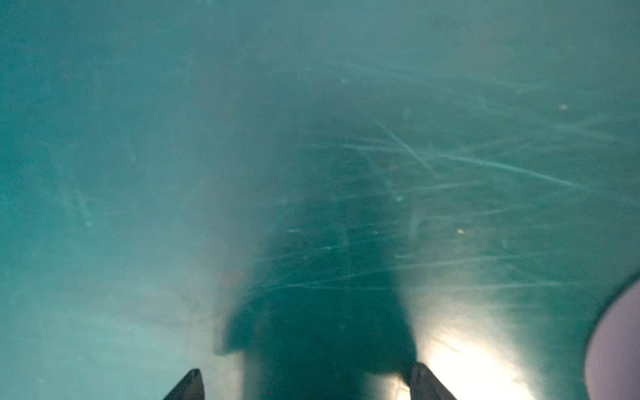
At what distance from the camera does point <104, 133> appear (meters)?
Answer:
Measured from the camera, point <104, 133> is 0.090m away.
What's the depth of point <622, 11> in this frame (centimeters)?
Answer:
Seen from the camera, point <622, 11> lies at a depth of 7.6cm.
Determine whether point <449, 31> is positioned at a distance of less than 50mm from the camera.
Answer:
Nope.
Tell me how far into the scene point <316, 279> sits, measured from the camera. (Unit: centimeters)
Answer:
The camera is separated from point <316, 279> by 9.1cm.
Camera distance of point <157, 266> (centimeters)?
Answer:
From the lens, point <157, 266> is about 9.5cm away.
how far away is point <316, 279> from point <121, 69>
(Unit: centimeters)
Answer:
The direct distance between point <121, 69> and point <316, 279> works out to 9.0cm.
